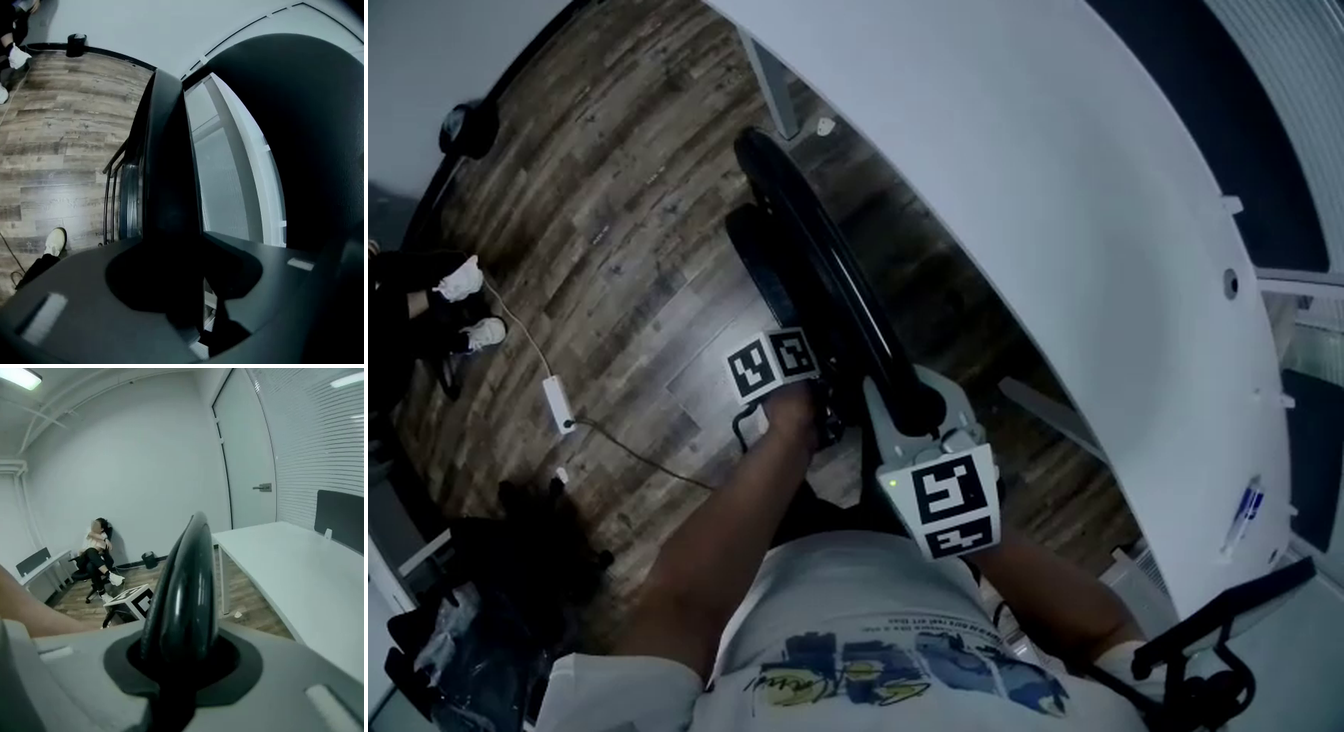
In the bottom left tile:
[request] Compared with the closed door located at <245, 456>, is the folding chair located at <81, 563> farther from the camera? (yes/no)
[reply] yes
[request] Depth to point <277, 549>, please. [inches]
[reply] approx. 17.1in
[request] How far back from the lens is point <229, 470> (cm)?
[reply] approx. 144.5cm
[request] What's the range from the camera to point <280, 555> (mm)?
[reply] approx. 394mm
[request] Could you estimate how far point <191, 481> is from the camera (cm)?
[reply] approx. 169.1cm
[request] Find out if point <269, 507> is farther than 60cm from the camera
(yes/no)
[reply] yes
